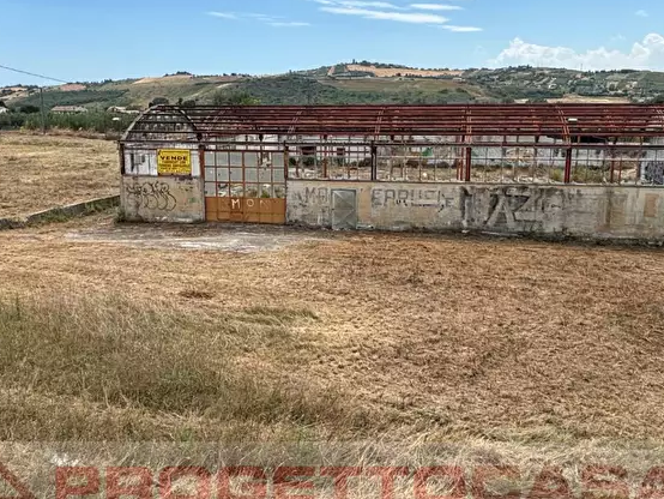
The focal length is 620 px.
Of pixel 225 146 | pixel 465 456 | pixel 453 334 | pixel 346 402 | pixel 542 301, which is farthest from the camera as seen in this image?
pixel 225 146

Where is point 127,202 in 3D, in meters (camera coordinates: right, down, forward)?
(-7.34, -1.71, 21.92)

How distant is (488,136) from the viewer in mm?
21467

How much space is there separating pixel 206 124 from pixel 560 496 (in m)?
19.6

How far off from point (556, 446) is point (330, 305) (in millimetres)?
6084

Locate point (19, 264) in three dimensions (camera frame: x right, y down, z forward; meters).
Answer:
(-7.83, 0.37, 15.27)

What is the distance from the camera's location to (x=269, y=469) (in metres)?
6.08

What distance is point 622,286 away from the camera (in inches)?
574

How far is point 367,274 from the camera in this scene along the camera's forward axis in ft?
49.9

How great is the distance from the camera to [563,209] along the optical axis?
19837mm

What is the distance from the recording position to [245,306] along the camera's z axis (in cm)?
1219

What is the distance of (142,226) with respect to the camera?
21441 mm

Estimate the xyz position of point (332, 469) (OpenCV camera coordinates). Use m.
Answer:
(0.00, 2.16, 6.22)

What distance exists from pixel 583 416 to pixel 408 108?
17.1 metres

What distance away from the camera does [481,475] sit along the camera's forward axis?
20.8 ft

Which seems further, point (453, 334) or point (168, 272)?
point (168, 272)

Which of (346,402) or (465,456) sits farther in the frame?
(346,402)

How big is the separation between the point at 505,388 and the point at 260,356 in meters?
3.61

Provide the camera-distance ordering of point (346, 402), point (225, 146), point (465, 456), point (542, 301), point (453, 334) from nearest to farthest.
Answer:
point (465, 456)
point (346, 402)
point (453, 334)
point (542, 301)
point (225, 146)

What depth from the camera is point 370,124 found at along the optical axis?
22059mm

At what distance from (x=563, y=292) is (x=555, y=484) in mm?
8295

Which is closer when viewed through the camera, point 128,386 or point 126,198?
point 128,386

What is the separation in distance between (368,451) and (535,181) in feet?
50.7
